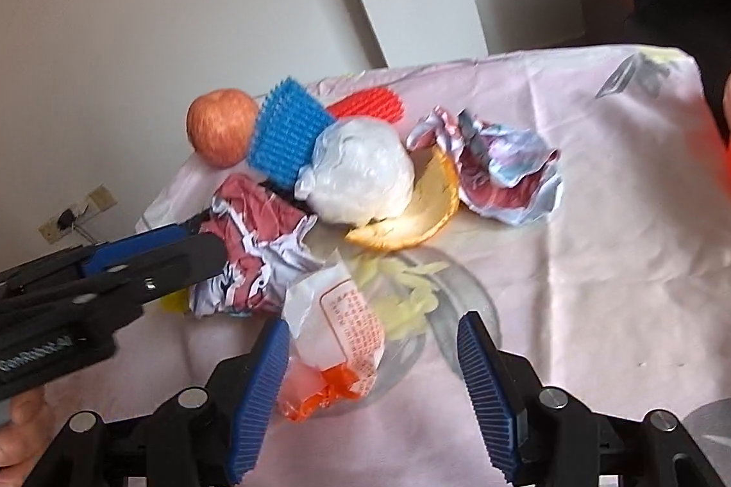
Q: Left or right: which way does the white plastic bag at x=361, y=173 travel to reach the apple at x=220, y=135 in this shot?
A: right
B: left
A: B
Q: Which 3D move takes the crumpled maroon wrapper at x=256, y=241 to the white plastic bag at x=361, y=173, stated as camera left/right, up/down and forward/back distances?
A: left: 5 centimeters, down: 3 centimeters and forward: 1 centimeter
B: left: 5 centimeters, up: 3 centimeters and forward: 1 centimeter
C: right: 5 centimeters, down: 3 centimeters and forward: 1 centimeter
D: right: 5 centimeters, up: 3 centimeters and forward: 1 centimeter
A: D
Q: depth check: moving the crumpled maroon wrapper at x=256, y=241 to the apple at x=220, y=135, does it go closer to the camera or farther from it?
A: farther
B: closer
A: A
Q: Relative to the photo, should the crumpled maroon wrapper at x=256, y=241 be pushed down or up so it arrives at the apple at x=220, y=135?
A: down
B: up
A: B
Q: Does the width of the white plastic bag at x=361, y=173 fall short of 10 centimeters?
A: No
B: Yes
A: B
